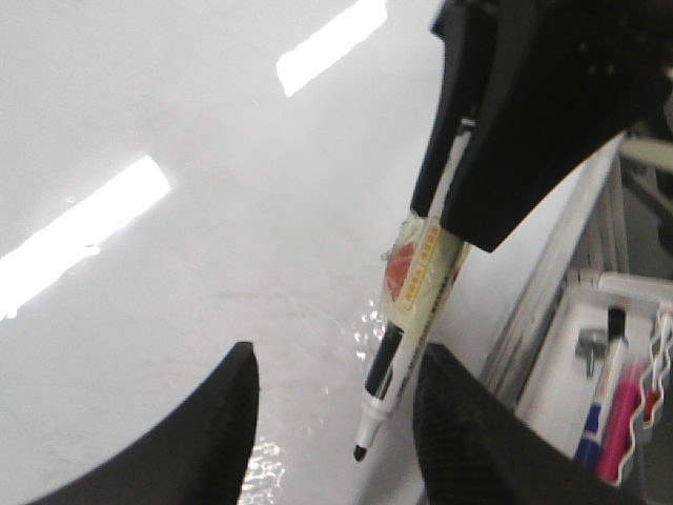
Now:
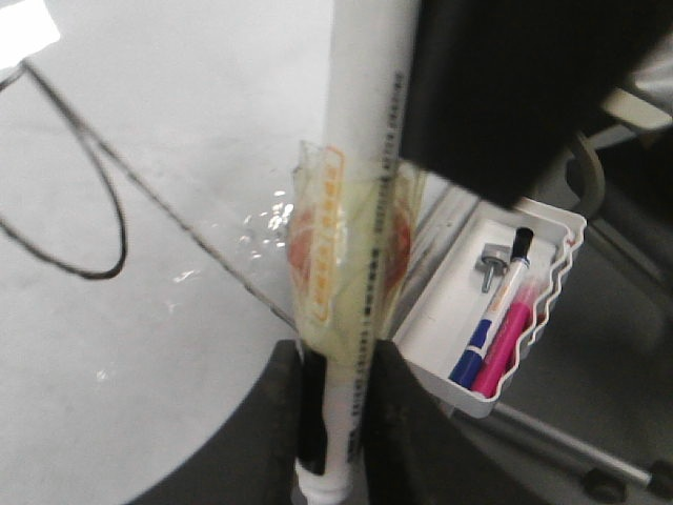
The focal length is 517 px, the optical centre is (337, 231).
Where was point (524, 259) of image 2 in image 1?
[622, 337]
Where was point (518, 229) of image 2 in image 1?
[610, 310]
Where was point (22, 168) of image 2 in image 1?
[216, 326]
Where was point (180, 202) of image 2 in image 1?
[318, 333]
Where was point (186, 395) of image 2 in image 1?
[345, 485]
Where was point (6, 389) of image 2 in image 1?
hidden
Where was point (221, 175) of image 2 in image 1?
[343, 308]
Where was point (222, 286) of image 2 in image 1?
[357, 395]
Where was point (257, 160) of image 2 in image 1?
[367, 291]
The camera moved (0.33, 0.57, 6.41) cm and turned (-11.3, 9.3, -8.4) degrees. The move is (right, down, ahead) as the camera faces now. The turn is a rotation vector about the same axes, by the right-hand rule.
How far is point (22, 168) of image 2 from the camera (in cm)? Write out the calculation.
Same point in image 1: (216, 326)
Lens distortion: small
With the camera's turn undone = (216, 326) rotated by (11.3, -9.3, 8.4) degrees = (120, 200)
Shift in x = 120 − 22 = 98 px
Pixels from centre = 120 − 337 = -217 px
Depth = (focal length × move right − pixels from centre × move ahead) ÷ shift = (517 × 0.33 − (-217) × 6.41) ÷ 98 = (170.61 − (-1390.97)) ÷ 98 = 1561.58 ÷ 98 = 15.9 cm
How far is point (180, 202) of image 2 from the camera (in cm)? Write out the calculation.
Same point in image 1: (318, 333)
Lens distortion: small
With the camera's turn undone = (318, 333) rotated by (11.3, -9.3, 8.4) degrees = (226, 221)
Shift in x = 226 − 180 = 46 px
Pixels from centre = 226 − 337 = -111 px
Depth = (focal length × move right − pixels from centre × move ahead) ÷ shift = (517 × 0.33 − (-111) × 6.41) ÷ 46 = (170.61 − (-711.51)) ÷ 46 = 882.12 ÷ 46 = 19.2 cm
